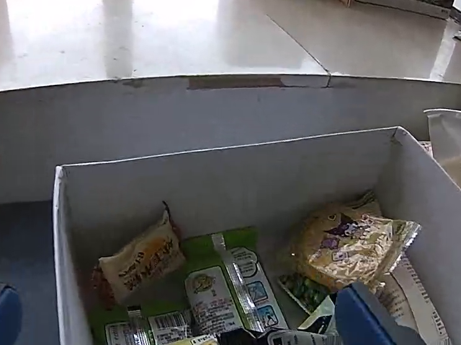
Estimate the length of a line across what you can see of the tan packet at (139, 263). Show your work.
Physical size ~ 7.1 cm
Endpoints: (101, 295), (177, 233)
Size in pixels = sqrt((177 - 101)**2 + (295 - 233)**2) = 98 px
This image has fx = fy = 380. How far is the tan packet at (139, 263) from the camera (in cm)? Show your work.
Depth = focal length * physical size / size in pixels = 380 * 7.1 / 98 = 27.5 cm
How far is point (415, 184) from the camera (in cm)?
28.6
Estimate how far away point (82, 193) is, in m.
0.253
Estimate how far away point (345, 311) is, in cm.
10.0
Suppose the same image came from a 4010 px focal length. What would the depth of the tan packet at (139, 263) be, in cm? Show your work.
Depth = focal length * physical size / size in pixels = 4010 * 7.1 / 98 = 290.5 cm
